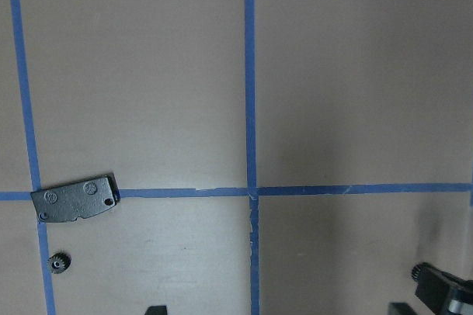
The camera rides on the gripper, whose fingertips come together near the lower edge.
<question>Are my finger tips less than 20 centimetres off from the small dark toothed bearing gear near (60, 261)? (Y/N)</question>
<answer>N</answer>
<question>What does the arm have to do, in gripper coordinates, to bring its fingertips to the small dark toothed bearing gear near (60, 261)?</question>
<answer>22.4 centimetres left, then 5.9 centimetres down, then 23.6 centimetres forward</answer>
